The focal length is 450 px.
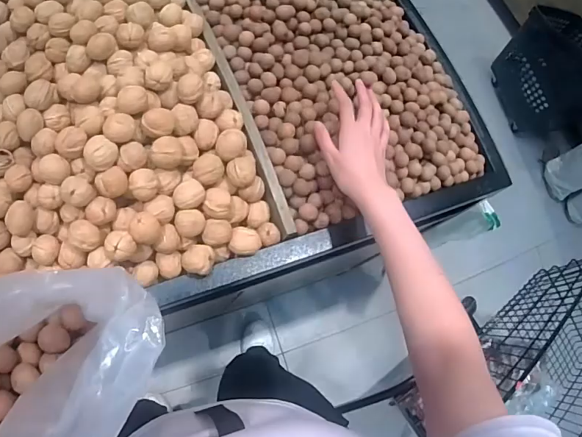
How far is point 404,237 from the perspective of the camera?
18.87 inches

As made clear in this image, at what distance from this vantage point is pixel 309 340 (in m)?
1.359

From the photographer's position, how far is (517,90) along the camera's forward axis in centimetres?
164.8

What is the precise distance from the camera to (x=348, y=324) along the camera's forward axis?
138.7 cm

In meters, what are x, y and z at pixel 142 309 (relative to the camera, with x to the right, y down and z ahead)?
(-0.086, 0.053, 0.250)

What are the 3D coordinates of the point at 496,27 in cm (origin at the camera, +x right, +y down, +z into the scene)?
(96.9, -86.3, 176.6)

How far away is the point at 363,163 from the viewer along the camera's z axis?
53.5cm

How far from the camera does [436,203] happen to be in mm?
646

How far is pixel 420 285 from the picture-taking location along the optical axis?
440 mm

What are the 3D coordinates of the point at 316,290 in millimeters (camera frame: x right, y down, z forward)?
(82, 221, 1415)

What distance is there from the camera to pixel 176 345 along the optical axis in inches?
50.01

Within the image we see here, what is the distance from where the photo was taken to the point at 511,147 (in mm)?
1747
